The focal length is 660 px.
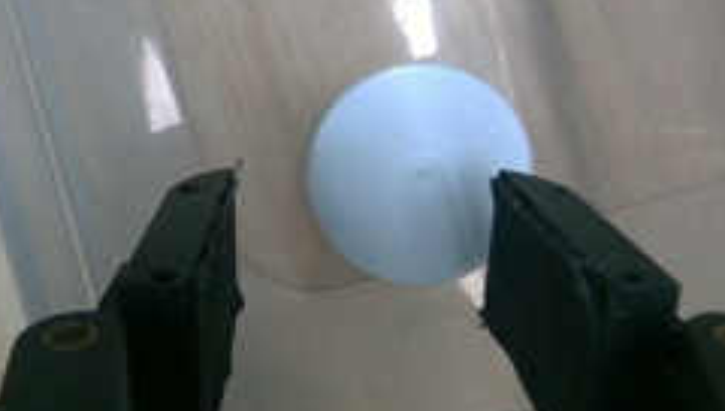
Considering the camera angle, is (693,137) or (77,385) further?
(693,137)

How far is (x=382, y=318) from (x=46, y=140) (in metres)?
0.102

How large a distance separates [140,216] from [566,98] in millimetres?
117

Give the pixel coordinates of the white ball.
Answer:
(418,173)

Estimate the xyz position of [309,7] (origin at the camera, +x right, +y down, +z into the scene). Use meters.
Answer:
(-0.014, -0.052, 0.169)

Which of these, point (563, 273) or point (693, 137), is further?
point (693, 137)

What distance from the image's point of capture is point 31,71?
16.5 centimetres

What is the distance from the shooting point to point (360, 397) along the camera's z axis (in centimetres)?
18.2

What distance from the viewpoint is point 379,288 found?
0.179m

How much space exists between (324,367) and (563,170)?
8.3cm

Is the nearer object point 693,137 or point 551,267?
point 551,267

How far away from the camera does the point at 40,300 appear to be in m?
0.172

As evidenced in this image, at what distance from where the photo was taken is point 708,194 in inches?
7.23

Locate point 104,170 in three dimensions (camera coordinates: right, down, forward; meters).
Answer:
(-0.069, -0.009, 0.170)

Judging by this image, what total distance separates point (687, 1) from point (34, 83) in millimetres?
173

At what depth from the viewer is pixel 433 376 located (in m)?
0.183

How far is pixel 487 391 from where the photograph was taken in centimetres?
18.4

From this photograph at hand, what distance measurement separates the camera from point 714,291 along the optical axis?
7.34 inches
